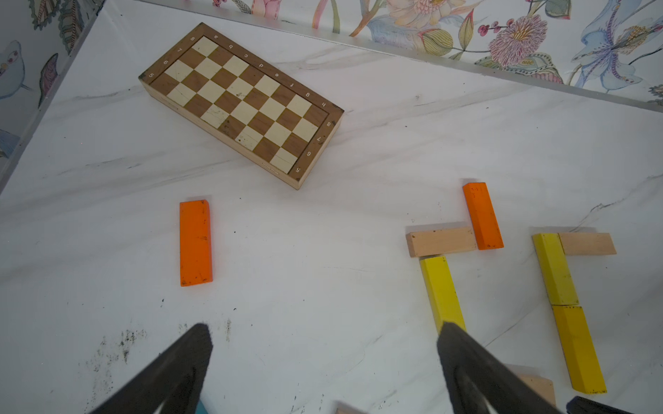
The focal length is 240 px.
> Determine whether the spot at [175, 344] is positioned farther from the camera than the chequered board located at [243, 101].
No
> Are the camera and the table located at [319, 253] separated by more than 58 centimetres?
No
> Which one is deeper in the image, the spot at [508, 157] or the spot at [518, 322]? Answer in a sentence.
In this photo, of the spot at [518, 322] and the spot at [508, 157], the more distant one is the spot at [508, 157].
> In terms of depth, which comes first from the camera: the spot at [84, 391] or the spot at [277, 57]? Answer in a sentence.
Of the spot at [84, 391] and the spot at [277, 57], the lower depth value goes to the spot at [84, 391].
